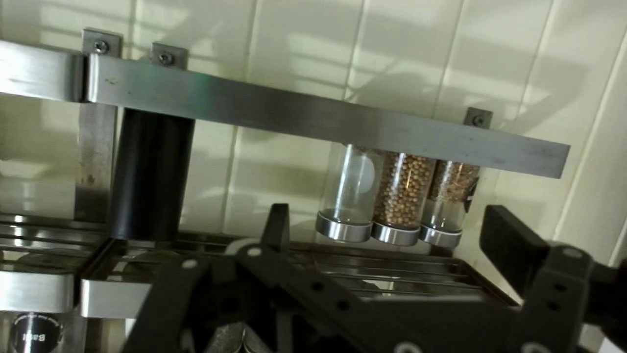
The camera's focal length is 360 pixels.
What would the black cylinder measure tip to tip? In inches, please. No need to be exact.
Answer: About 3 inches
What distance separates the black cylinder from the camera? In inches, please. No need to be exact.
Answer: About 8 inches
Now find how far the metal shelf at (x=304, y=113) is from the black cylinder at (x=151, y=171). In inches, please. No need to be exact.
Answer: About 4 inches
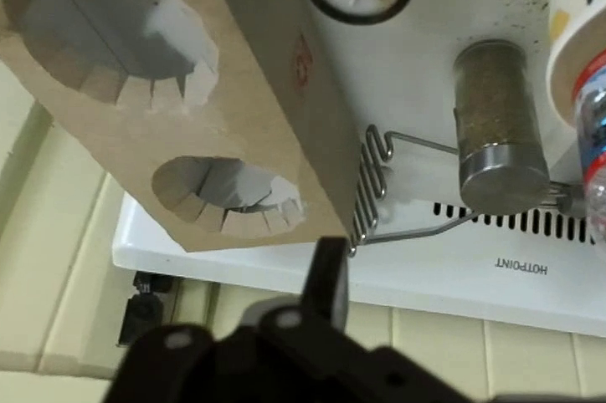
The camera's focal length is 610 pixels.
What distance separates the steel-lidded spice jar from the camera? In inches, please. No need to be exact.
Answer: About 12 inches
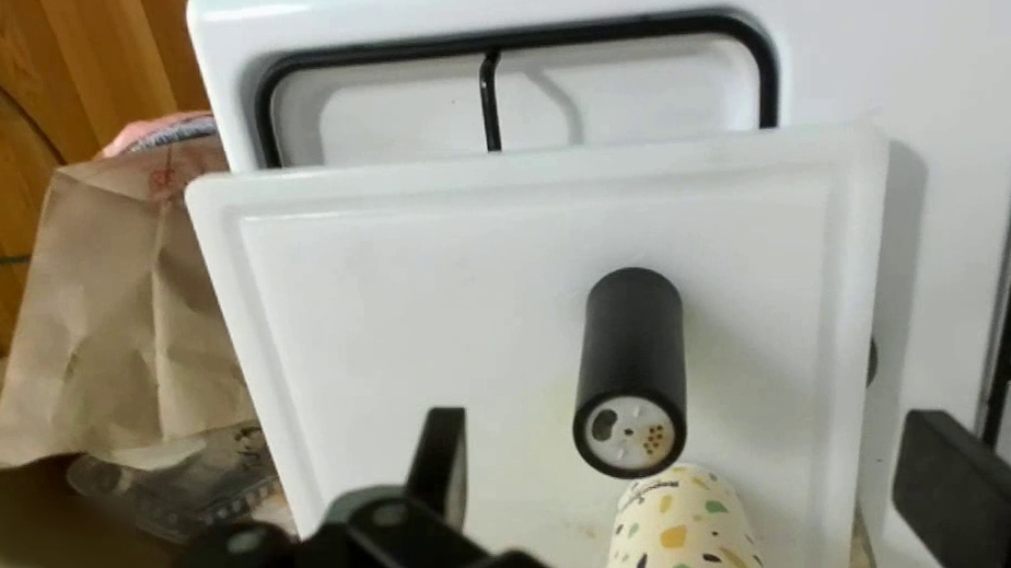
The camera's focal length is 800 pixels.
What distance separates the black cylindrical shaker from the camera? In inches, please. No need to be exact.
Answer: About 11 inches
